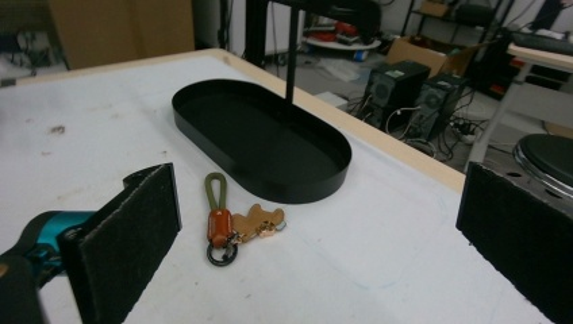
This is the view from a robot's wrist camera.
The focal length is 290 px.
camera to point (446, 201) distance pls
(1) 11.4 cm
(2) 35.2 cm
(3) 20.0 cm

2

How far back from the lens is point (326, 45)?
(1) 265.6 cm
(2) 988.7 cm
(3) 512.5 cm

1

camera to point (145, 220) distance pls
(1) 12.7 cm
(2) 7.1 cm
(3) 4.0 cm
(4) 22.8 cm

2

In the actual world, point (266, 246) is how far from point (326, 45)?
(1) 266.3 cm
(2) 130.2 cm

1

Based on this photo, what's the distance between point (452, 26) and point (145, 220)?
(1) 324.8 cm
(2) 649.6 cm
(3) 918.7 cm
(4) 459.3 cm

1

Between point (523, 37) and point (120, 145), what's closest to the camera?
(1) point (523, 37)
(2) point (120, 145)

2

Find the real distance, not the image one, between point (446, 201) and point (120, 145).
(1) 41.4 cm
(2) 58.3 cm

1

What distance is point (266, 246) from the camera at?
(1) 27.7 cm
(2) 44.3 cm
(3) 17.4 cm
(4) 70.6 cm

1

